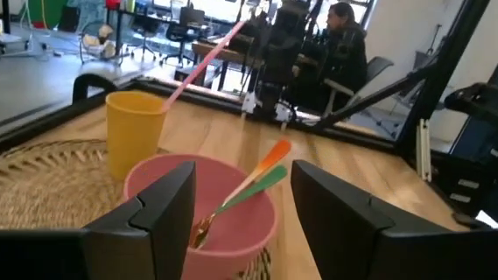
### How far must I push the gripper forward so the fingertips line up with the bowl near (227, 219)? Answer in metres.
0.166 metres.

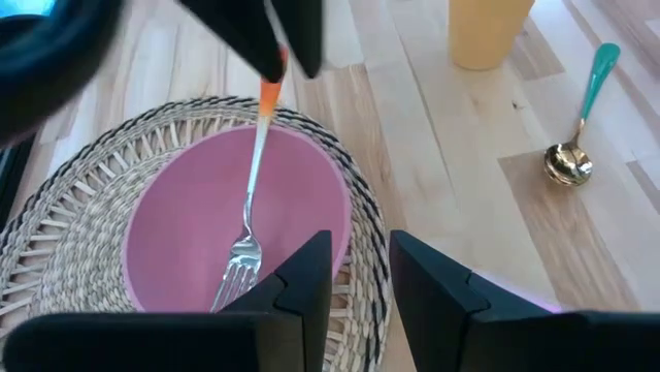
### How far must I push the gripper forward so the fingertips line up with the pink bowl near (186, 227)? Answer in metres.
0.137 metres.

